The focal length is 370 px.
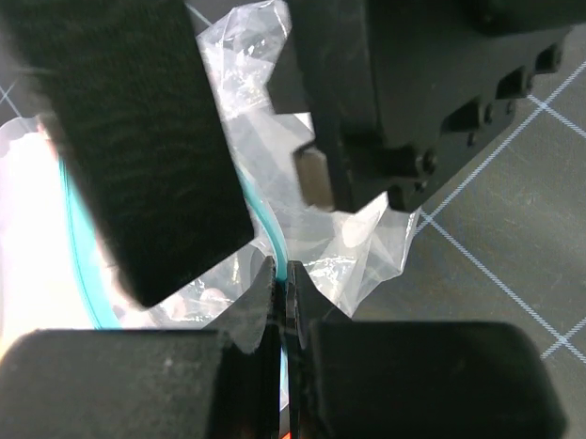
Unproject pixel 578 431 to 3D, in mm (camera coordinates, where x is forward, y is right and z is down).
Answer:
(218, 170, 127)

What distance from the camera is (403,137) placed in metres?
0.05

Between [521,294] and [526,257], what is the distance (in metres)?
0.02

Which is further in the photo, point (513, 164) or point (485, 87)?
point (513, 164)

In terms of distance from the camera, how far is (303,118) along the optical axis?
29.8 cm

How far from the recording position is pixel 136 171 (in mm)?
48

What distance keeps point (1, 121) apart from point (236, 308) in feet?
1.56

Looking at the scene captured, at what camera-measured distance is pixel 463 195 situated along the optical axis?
25.1 centimetres

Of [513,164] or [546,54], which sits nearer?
[546,54]

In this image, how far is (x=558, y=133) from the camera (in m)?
0.24

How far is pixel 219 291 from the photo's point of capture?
0.30 m

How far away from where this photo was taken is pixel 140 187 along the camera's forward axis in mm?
49

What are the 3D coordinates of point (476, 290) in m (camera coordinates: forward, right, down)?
(0.243, 0.121, 0.047)

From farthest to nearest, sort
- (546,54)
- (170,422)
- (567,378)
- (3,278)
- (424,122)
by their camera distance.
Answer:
(3,278)
(567,378)
(546,54)
(424,122)
(170,422)

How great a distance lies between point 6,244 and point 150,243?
0.42m

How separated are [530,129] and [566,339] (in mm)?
135

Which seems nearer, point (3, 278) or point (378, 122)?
point (378, 122)

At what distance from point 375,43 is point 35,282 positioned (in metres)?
0.42

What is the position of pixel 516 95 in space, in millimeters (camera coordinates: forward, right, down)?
(74, 45, -25)

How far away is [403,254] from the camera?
26.0 centimetres

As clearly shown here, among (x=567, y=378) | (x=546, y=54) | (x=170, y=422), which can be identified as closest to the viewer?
(x=170, y=422)

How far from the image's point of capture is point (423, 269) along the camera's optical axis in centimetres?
25.5

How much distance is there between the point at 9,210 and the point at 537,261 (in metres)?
0.48
